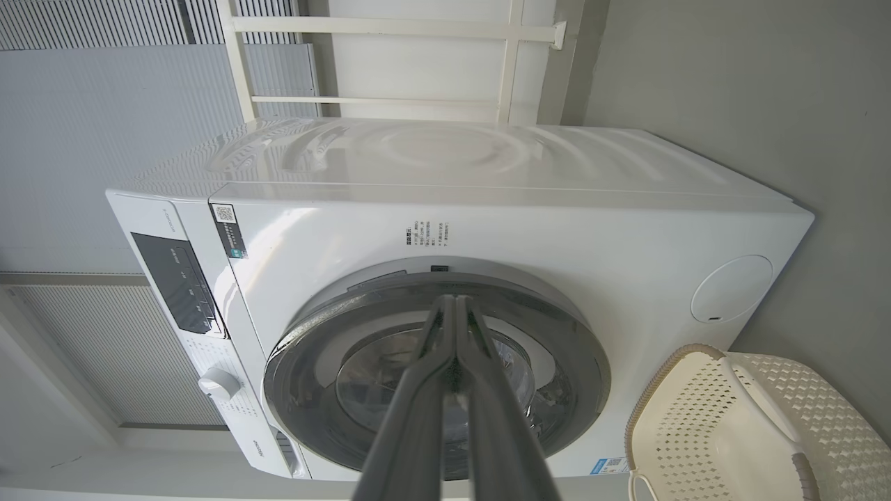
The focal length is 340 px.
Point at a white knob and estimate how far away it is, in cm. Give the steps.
Location: (217, 383)
Opposite edges: (205, 373), (233, 395)
Apparent span = sqrt((233 - 205)^2 + (395 - 373)^2) = 36 px
Real span ≈ 4.9 cm
Depth = focal length * real span / apparent span = 340 * 4.9 / 36 = 46.3 cm
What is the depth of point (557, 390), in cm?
43.5
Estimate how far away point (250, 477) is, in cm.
132.4
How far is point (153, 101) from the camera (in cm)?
95.4
